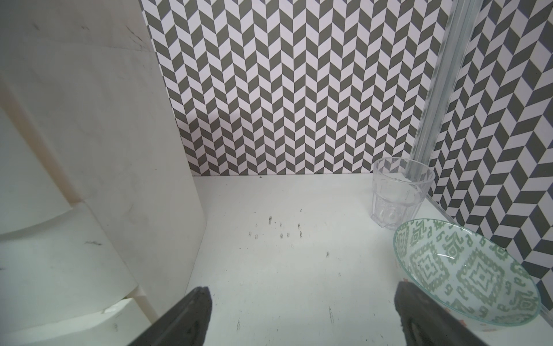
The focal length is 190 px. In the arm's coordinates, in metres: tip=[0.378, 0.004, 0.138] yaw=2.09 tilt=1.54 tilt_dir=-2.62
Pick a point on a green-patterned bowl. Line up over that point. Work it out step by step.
Green-patterned bowl: at (465, 272)
Where the gripper would land: below the picture
Error right in the picture ≈ 0.201 m
Error up in the picture ≈ 0.090 m
Picture right, in the arm's axes = (cos(yaw), sin(yaw)) = (cos(2.09), sin(2.09)) = (-0.496, 0.868)
Picture up, in the arm's axes = (-sin(yaw), cos(yaw)) = (-0.868, -0.496)
Move = error right * picture right + error up * picture up = 0.201 * (-0.496, 0.868) + 0.090 * (-0.868, -0.496) = (-0.178, 0.130) m
Goal = tip + move = (0.378, 0.004) + (-0.178, 0.130) = (0.200, 0.134) m
Distance to move = sqrt((-0.178)^2 + 0.130^2) = 0.220 m
Already lined up (within 0.02 m)? 0.220 >= 0.02, so no
